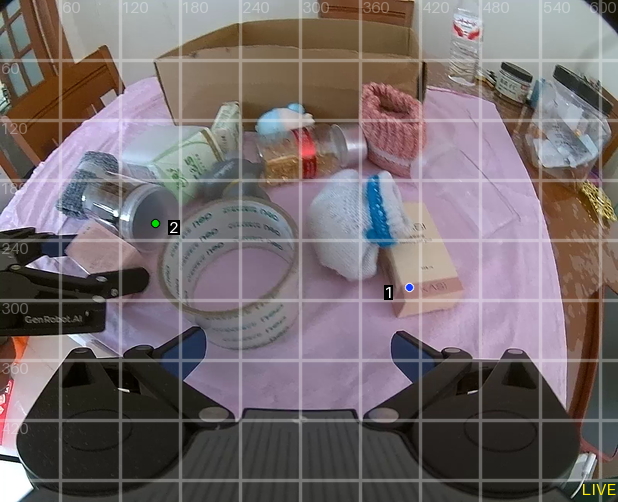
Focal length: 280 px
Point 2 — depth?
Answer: 19.5 centimetres or so.
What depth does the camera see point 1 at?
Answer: Point 1 sits about 15.5 centimetres away.
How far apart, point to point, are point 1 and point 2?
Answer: The distance is about 18.1 centimetres.
